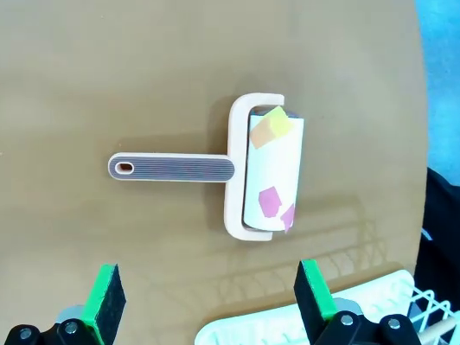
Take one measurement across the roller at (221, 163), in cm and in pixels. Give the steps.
True size ≈ 15.4 cm
Edges: (118, 153), (298, 171)
Size in pixels = √((298 − 118)² + (171 − 153)²) = 181 px
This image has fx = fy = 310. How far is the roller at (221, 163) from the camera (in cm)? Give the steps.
Depth = focal length × true size / size in pixels = 310 × 15.4 / 181 = 26.4 cm
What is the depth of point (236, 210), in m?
0.276
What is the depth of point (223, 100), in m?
0.283
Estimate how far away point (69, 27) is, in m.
0.245
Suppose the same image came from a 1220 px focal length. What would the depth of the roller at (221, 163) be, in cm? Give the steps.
Depth = focal length × true size / size in pixels = 1220 × 15.4 / 181 = 103.8 cm
